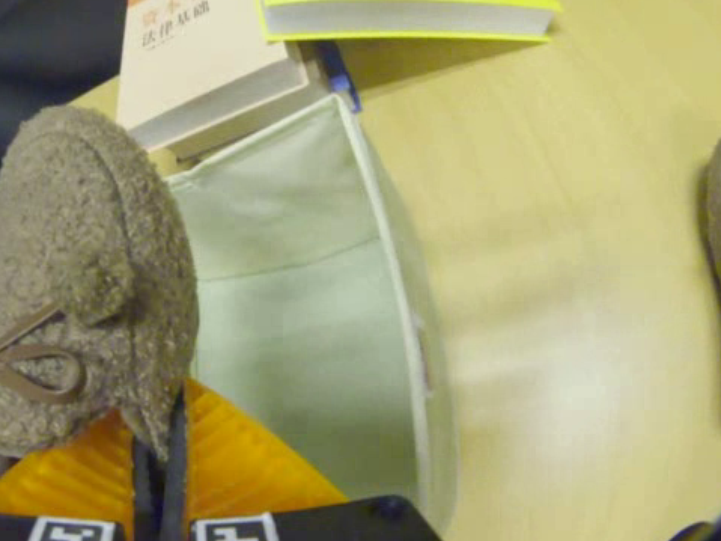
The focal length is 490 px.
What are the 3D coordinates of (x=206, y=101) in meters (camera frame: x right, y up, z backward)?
(-0.113, 0.149, -0.346)

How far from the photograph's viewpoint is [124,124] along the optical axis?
1.164 ft

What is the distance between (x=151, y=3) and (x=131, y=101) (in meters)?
0.164

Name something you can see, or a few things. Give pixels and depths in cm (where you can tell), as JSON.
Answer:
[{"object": "brown fuzzy shoe", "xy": [76, 272]}, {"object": "pale green storage box", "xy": [365, 285], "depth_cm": 38.1}, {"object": "wooden table", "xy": [590, 134]}]

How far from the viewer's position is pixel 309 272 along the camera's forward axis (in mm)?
400

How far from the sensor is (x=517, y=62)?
15.89 inches

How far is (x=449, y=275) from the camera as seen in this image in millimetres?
368

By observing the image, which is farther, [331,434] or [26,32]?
[26,32]

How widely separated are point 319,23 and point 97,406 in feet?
1.071

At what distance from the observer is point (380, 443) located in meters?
0.337

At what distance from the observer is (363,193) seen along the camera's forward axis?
317 millimetres

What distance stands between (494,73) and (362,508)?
42.5 centimetres

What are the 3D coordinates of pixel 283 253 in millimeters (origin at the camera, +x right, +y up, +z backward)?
(-59, 15, -381)

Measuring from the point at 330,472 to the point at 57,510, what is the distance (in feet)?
0.952

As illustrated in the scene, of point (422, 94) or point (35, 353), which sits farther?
point (422, 94)

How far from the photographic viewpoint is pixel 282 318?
1.288ft

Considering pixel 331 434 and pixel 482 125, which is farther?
pixel 482 125

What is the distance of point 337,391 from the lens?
0.360 metres
